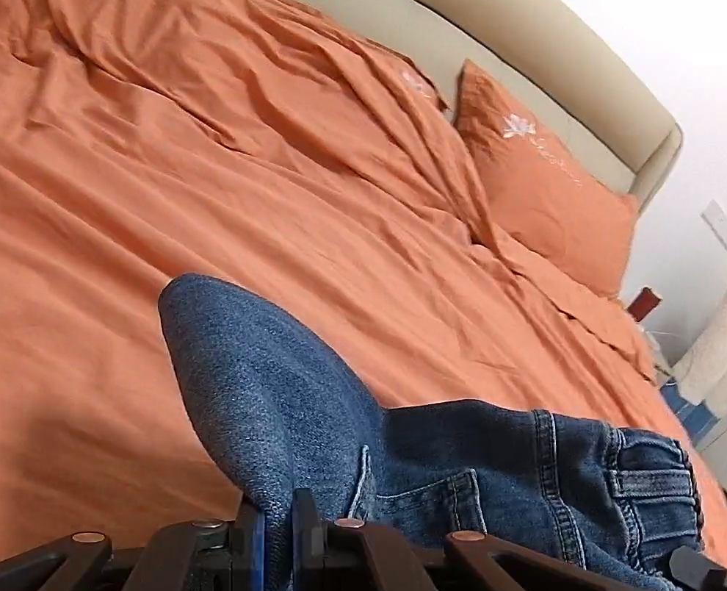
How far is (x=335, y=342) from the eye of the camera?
494mm

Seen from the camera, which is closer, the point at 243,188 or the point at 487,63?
the point at 243,188

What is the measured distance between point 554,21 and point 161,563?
1.43m

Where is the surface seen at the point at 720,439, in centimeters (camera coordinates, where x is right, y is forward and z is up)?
(163.5, 200.7, -56.7)

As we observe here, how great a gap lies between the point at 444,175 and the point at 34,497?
33.85 inches

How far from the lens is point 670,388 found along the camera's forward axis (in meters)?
1.81

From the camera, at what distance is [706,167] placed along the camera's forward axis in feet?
5.37

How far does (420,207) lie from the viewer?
913 millimetres

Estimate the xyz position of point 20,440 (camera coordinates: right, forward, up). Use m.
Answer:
(-0.189, 0.250, -0.077)

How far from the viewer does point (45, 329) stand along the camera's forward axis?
0.31 metres

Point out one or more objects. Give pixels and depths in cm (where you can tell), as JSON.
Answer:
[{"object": "gathered waistband", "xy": [649, 487]}, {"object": "orange pillow", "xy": [546, 201], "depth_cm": 118.0}, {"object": "beige headboard", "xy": [429, 2], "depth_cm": 111.3}]

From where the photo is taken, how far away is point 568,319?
1089mm

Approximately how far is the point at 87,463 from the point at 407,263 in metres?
0.53

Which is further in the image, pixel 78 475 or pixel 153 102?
pixel 153 102

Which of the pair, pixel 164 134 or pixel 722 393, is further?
pixel 722 393

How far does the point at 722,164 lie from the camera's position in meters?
1.63

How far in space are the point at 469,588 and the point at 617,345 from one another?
121.3 cm

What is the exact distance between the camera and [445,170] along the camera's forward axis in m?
0.96
